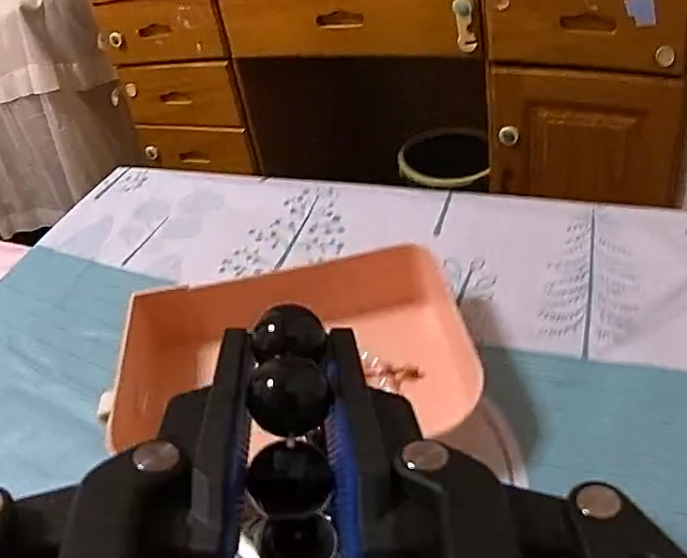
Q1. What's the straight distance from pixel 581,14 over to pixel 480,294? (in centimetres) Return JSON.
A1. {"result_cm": 62.2}

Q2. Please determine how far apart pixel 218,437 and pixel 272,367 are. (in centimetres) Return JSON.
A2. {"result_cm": 2.3}

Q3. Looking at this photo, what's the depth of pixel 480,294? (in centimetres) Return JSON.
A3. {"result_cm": 35.1}

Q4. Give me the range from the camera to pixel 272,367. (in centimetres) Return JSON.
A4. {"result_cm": 10.6}

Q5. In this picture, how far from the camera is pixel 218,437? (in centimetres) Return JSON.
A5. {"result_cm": 8.6}

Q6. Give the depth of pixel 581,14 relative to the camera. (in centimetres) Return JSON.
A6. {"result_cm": 74.4}

